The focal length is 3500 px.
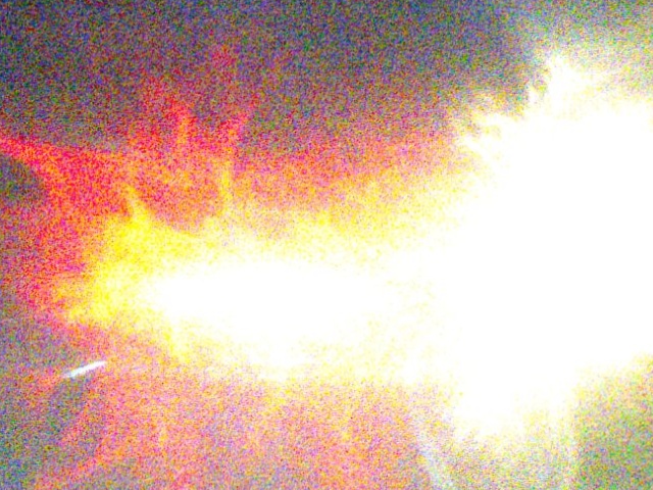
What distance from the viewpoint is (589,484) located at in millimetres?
18118

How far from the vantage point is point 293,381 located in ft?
92.7

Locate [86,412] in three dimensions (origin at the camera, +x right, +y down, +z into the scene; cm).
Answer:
(-192, 134, 2798)

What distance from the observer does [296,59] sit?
28137 mm

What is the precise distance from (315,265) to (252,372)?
994 mm

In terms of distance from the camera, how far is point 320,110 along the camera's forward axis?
28.2m

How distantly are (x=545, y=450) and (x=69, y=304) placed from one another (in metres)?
7.77

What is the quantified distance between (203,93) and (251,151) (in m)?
0.61

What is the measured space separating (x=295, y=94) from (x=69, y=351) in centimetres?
275

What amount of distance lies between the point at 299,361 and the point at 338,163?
5.31ft

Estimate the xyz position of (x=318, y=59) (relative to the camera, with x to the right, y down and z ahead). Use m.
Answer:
(-0.06, -1.48, 28.16)

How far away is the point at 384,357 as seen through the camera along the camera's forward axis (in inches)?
1113

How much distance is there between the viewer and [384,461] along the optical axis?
1107 inches

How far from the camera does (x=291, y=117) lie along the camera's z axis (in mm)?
28178

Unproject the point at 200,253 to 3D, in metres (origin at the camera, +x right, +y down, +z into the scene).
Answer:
(-1.02, 0.07, 28.32)

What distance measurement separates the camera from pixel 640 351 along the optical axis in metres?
32.3

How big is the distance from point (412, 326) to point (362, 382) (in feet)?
1.97

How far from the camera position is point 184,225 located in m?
28.2
